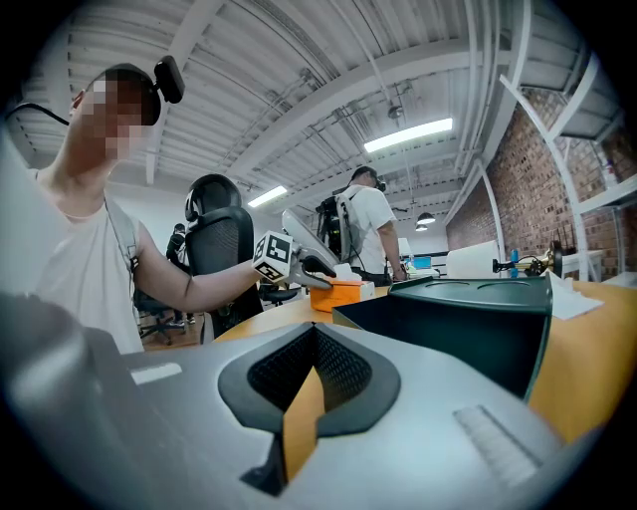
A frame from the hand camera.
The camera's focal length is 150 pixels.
Q: Which has the larger depth value, point (388, 303) or point (226, 302)?
[1] point (388, 303)
[2] point (226, 302)
A: [2] point (226, 302)
Q: Which is nearer in depth, point (248, 273) or point (352, 258)?
[1] point (352, 258)
[2] point (248, 273)
A: [2] point (248, 273)
Q: Check the photo: how much farther is point (241, 316) than point (271, 274)?
[1] 0.252 meters
[2] 0.156 meters
A: [2] 0.156 meters
Q: How far apart are point (352, 258) and point (388, 303) in real space, point to point?
[1] 2.400 meters
[2] 0.643 meters
[3] 1.547 meters
[4] 0.997 meters
A: [2] 0.643 meters
Q: From the camera, how far is point (186, 305)?
[1] 0.245 meters
[2] 0.440 meters
[3] 0.788 meters
A: [1] 0.245 meters
Q: From point (226, 302), how far is point (248, 273)?
[1] 0.090 meters
[2] 0.188 meters
A: [1] 0.090 meters
